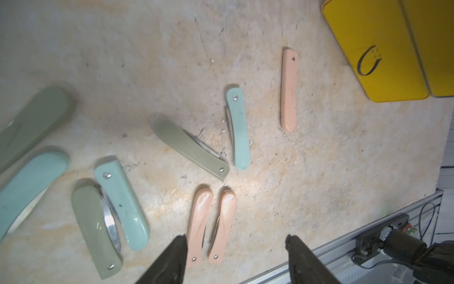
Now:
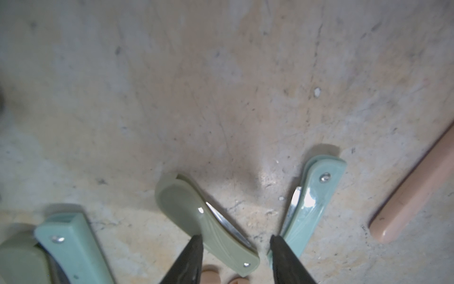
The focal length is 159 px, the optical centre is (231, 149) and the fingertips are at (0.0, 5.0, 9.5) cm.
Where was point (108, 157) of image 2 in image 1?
[125, 119]
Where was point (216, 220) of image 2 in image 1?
[192, 141]
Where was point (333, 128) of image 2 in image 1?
[229, 75]
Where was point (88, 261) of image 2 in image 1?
[126, 189]
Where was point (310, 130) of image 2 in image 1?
[218, 79]
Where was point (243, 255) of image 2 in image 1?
[217, 162]
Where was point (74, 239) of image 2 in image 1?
[116, 172]
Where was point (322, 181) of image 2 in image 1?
[235, 100]
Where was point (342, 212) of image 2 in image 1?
[261, 121]
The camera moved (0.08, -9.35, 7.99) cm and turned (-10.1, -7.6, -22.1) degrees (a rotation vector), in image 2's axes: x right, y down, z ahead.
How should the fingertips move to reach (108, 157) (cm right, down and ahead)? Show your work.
Match in image 1: (125, 119)
Lens distortion: small
Corrected for the turn = (125, 119) rotated by (10.1, 7.6, 22.1) degrees = (170, 58)
Shift in y = 58 - 157 = -99 px
Pixels from centre = 58 - 149 = -91 px
Depth = (focal length * move down - pixels from centre * move ahead) / shift = (159 * (-9.35) - (-91) * 7.99) / (-99) = (-1486.65 - (-727.09)) / (-99) = -759.56 / (-99) = 7.7 cm
Right of the camera = (x - centre x) * depth / focal length = (108 - 231) * 7.7 / 159 = -6.0 cm
Down from the camera = (y - centre y) * depth / focal length = (157 - 149) * 7.7 / 159 = 0.4 cm
From the fingertips = (right, down, depth) - fingertips = (-6.0, 0.4, 7.7) - (0.0, 5.0, 9.5) = (-6.0, -4.6, -1.8) cm
Between the fingers? no
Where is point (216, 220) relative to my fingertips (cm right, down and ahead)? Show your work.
Match in image 1: (192, 141)
Lens distortion: small
Corrected for the turn = (192, 141) rotated by (10.1, 7.6, 22.1) degrees = (224, 103)
Shift in y = 103 - 220 = -117 px
Pixels from centre = 103 - 149 = -46 px
Depth = (focal length * move down - pixels from centre * move ahead) / shift = (159 * (-9.35) - (-46) * 7.99) / (-117) = (-1486.65 - (-367.54)) / (-117) = -1119.11 / (-117) = 9.6 cm
Right of the camera: about -1.0 cm
Down from the camera: about 4.0 cm
From the fingertips = (right, down, depth) - fingertips = (-1.0, 4.0, 9.6) - (0.0, 5.0, 9.5) = (-1.0, -1.0, 0.1) cm
Between the fingers? maybe
